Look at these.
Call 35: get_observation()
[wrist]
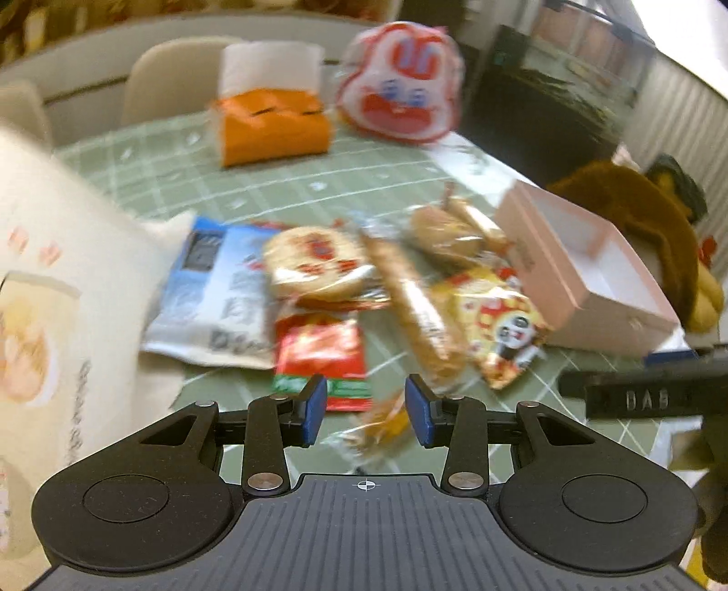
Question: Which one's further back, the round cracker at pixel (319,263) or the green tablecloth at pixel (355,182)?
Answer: The green tablecloth

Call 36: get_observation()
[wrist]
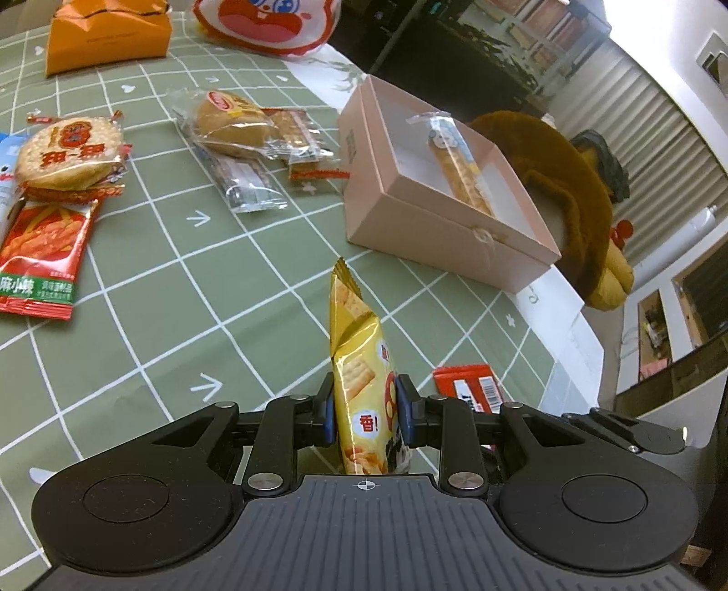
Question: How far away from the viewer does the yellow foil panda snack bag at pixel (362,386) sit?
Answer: Approximately 12.0 cm

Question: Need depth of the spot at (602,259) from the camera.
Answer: Approximately 60.0 cm

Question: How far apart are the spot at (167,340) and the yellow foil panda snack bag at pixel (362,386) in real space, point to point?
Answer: Approximately 10.1 cm

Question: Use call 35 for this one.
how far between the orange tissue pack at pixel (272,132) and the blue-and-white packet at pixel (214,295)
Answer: Approximately 24.2 cm

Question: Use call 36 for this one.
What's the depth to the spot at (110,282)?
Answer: Approximately 14.3 cm

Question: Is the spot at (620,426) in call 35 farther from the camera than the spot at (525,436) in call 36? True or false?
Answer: True

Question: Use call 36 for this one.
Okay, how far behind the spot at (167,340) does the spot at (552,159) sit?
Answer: Approximately 48.6 cm

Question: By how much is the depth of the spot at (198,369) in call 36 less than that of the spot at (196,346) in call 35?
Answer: 4.9 cm

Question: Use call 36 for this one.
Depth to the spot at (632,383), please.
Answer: Approximately 193.6 cm

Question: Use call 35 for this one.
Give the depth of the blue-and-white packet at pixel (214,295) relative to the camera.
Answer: Approximately 22.0 cm

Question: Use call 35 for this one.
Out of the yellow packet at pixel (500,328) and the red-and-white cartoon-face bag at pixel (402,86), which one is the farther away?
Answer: The red-and-white cartoon-face bag

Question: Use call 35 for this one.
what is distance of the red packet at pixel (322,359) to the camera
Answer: Approximately 21.8 cm

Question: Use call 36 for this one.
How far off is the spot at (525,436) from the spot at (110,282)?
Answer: Approximately 19.2 cm

